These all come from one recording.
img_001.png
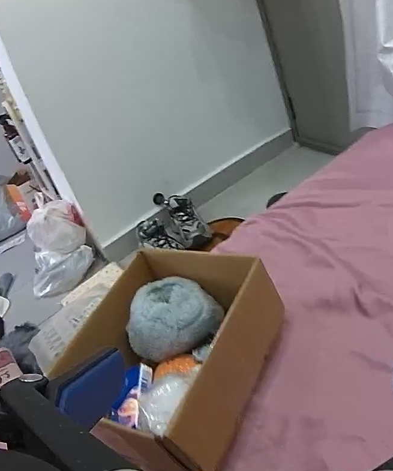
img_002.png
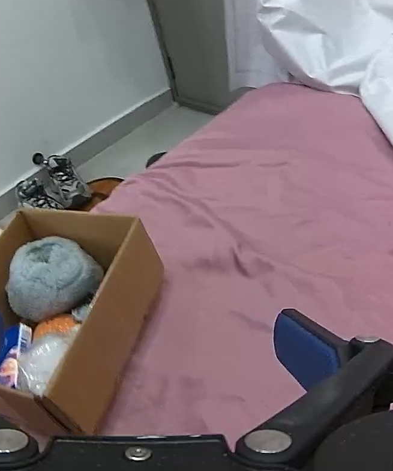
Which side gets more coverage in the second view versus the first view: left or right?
Right.

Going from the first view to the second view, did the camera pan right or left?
Right.

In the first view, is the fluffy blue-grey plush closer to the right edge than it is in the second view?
Yes.

